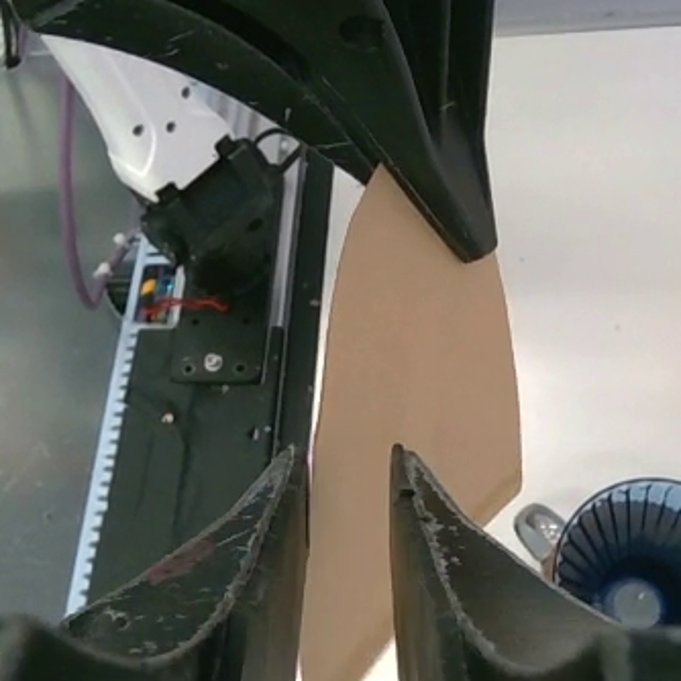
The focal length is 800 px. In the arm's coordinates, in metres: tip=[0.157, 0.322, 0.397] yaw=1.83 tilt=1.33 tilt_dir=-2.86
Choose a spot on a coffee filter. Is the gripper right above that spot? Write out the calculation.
Coffee filter: at (421, 374)
Spot straight below the gripper: (359, 495)
Error right in the image ≈ 0.014 m
Error up in the image ≈ 0.032 m
Image right, in the arm's axes = (cos(yaw), sin(yaw)) = (cos(1.83), sin(1.83)) = (-0.256, 0.967)
Image up, in the arm's axes = (-sin(yaw), cos(yaw)) = (-0.967, -0.256)
Move = error right × image right + error up × image up = 0.014 × (-0.256, 0.967) + 0.032 × (-0.967, -0.256) = (-0.035, 0.005) m
New position = tip + move = (0.157, 0.322) + (-0.035, 0.005) = (0.122, 0.327) m
Distance to move = √((-0.035)² + 0.005²) = 0.035 m
Lined up (within 0.02 m)? 0.035 ≥ 0.02, so no
